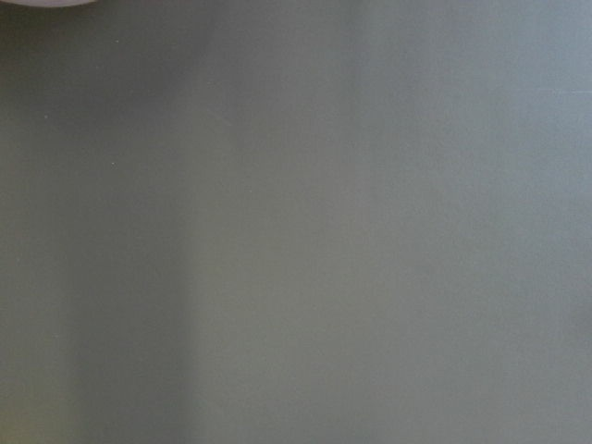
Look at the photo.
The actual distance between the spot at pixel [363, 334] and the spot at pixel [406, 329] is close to 3.4 cm.
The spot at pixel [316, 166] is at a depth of 32.7 cm.
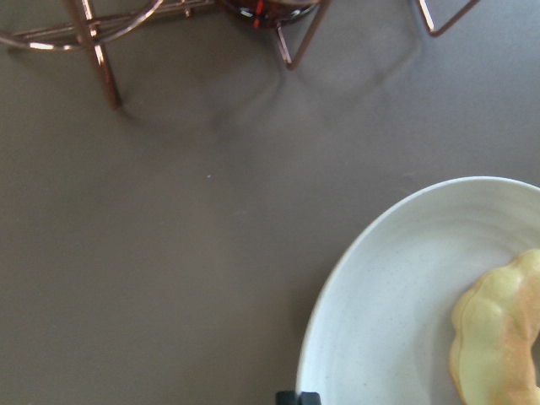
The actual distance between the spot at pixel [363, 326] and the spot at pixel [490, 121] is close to 14.3 cm.
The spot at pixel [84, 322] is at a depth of 17.4 cm.
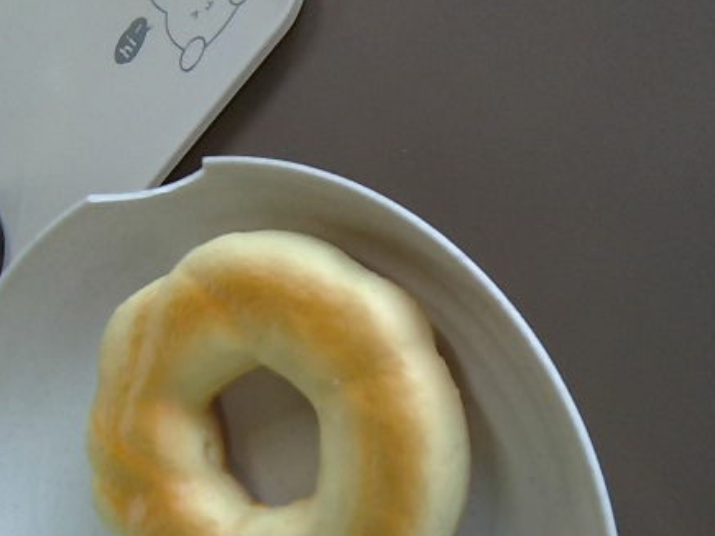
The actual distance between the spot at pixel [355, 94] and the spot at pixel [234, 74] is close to 6.4 cm.
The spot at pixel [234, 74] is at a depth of 36.8 cm.
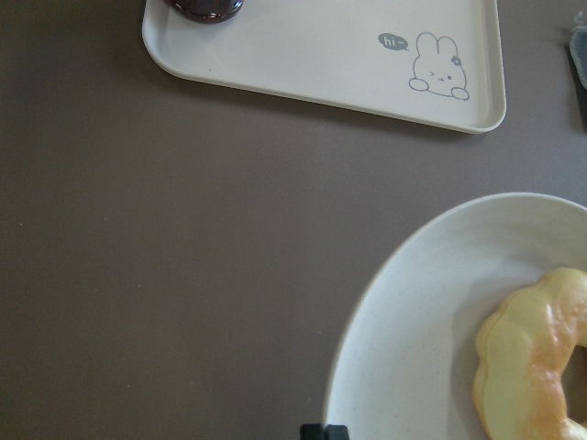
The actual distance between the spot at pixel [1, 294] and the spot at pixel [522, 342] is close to 28.0 cm.
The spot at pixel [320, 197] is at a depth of 32.4 cm.
